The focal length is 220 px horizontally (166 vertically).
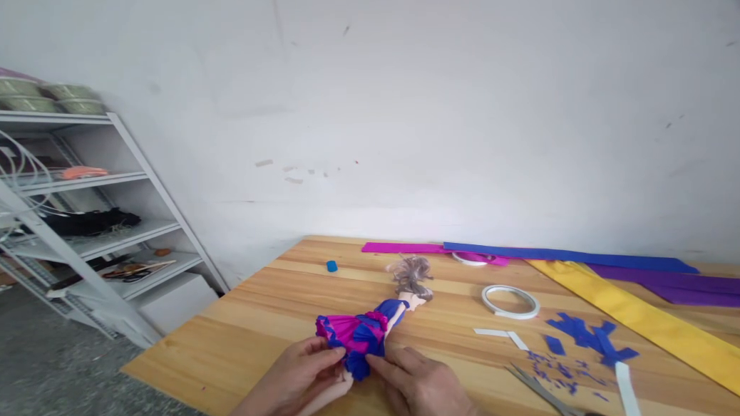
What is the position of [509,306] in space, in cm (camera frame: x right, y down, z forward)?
(26.5, 25.1, 42.4)

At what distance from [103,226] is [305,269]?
867mm

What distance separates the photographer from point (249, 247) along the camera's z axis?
40.49 inches

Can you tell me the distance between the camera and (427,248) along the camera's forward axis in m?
0.657

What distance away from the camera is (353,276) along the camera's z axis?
1.843 feet

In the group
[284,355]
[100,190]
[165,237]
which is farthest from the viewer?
[165,237]

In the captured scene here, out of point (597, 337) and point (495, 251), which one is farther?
point (495, 251)

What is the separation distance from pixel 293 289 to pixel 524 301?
0.496 meters

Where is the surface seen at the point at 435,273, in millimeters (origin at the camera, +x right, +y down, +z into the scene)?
(162, 218, 554)

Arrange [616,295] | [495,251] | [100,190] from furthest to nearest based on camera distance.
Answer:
[100,190] > [495,251] > [616,295]

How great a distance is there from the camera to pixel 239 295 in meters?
0.504

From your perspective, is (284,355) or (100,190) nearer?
(284,355)

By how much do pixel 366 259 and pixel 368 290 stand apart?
0.456ft

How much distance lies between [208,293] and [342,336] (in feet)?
3.923

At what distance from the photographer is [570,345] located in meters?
0.345

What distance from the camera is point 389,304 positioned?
38.8 centimetres

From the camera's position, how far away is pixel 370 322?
34.0 centimetres

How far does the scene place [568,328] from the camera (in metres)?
0.378

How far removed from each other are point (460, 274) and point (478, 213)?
22.2 cm

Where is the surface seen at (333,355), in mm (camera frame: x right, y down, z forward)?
(-46, 248, 264)

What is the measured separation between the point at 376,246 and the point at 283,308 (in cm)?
34.4

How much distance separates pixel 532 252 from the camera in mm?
601

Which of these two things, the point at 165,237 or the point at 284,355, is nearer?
the point at 284,355
